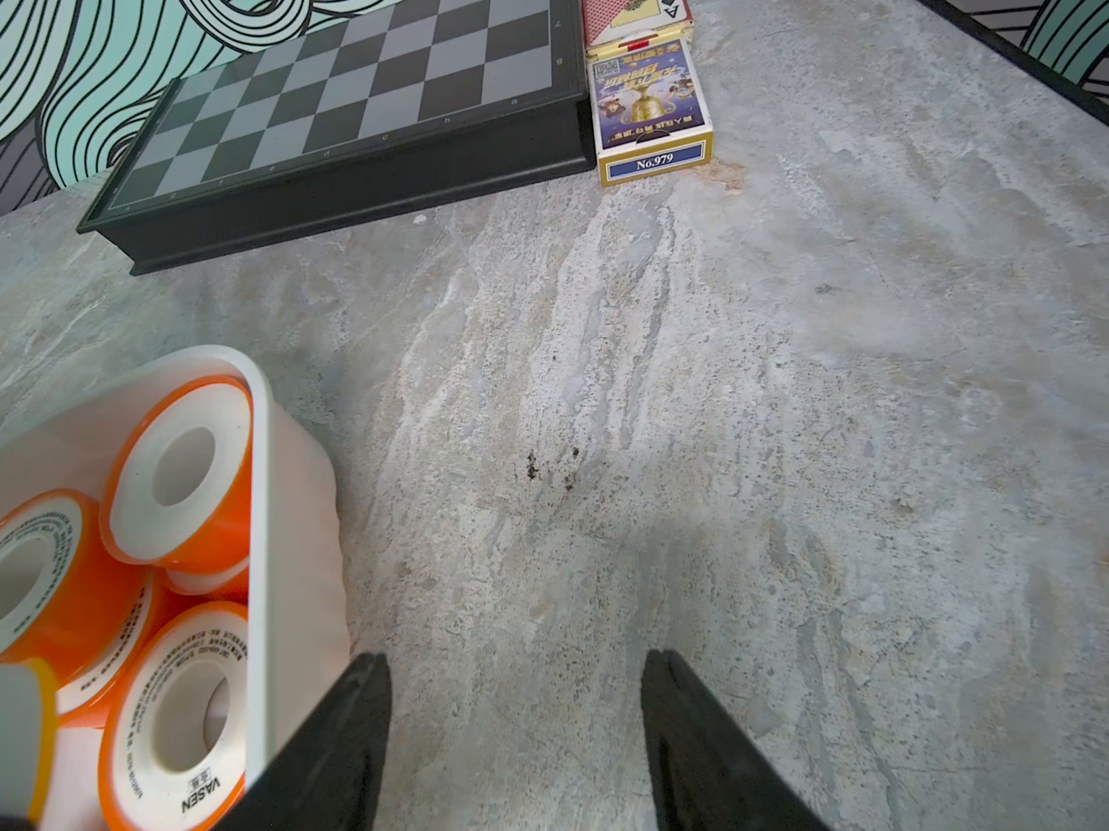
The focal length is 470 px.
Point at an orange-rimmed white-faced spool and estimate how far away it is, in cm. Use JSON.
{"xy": [175, 521], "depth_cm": 16.6}
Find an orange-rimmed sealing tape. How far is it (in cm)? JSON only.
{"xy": [36, 595], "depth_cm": 16.6}
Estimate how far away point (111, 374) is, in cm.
31.1
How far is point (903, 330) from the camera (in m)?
0.186
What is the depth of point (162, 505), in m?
0.177
